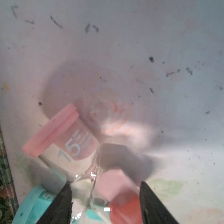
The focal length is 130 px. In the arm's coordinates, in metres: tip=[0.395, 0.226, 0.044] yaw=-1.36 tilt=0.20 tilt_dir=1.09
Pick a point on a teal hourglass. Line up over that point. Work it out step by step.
Teal hourglass: at (35, 206)
Going straight down, the gripper lands at: (106, 161)
Error right in the picture ≈ -0.067 m
Error up in the picture ≈ -0.042 m
Picture right, in the arm's axes = (cos(yaw), sin(yaw)) = (cos(-1.36), sin(-1.36)) = (0.209, -0.978)
Picture up, in the arm's axes = (-sin(yaw), cos(yaw)) = (0.978, 0.209)
Move = error right * picture right + error up * picture up = -0.067 * (0.209, -0.978) + (-0.042) * (0.978, 0.209) = (-0.055, 0.057) m
Goal = tip + move = (0.395, 0.226) + (-0.055, 0.057) = (0.340, 0.283) m
Distance to move = sqrt((-0.055)^2 + 0.057^2) = 0.079 m
Lined up already (within 0.02 m)? 0.079 >= 0.02, so no
